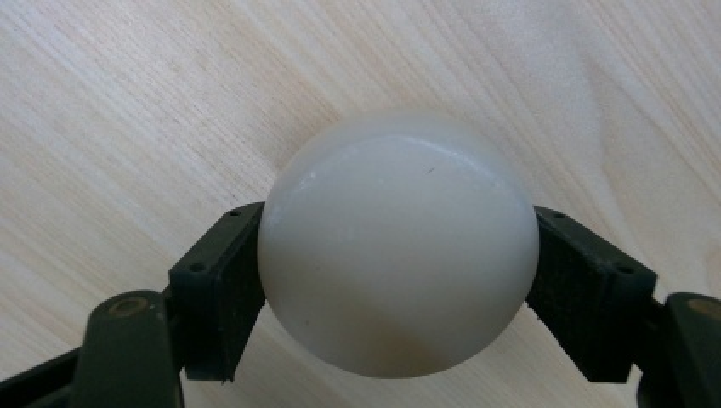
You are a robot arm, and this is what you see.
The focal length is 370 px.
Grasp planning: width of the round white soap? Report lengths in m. Approximately 0.062 m.
